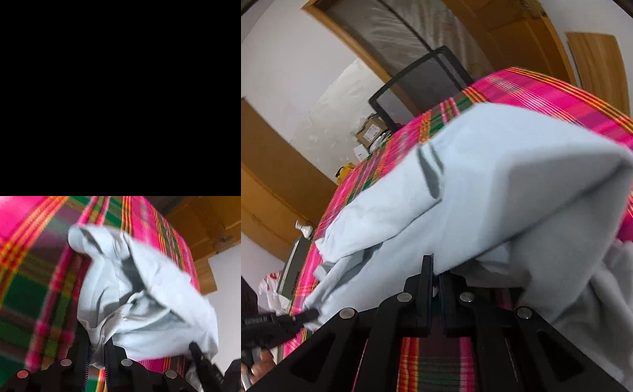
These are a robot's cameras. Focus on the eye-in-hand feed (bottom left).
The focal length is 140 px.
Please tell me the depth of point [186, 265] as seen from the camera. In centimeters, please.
Its depth is about 49.5 cm.

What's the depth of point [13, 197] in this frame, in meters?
0.121 m or so.

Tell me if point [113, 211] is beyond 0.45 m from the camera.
No.

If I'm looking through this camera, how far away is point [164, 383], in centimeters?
It's 6.4 cm away.

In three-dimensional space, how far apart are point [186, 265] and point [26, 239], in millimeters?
It comes to 516 mm.

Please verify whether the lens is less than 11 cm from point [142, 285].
No.

